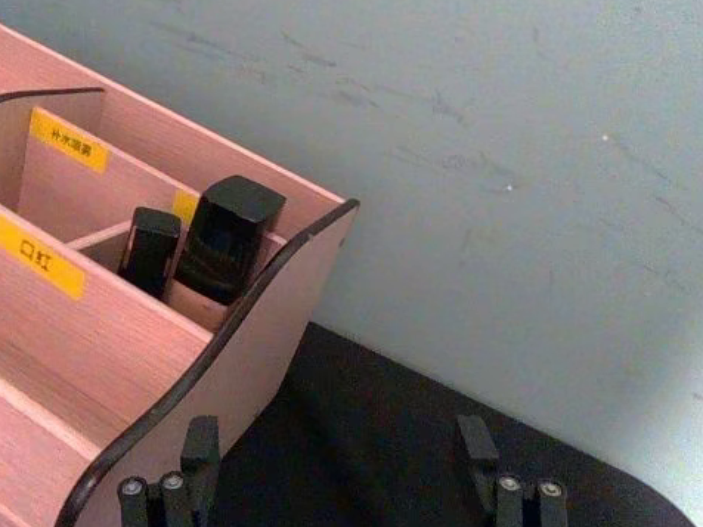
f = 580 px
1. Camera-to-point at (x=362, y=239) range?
423 mm.
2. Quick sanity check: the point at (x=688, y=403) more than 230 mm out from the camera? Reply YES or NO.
YES.
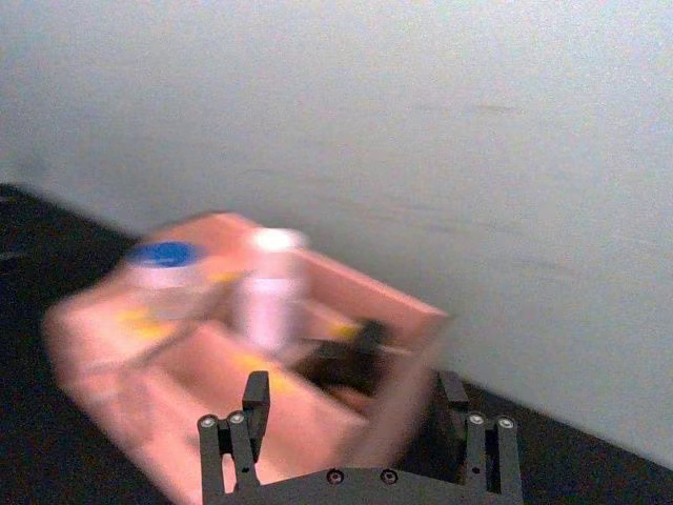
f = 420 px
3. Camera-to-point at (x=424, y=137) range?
400 mm.
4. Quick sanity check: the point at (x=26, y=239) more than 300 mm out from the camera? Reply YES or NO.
YES.
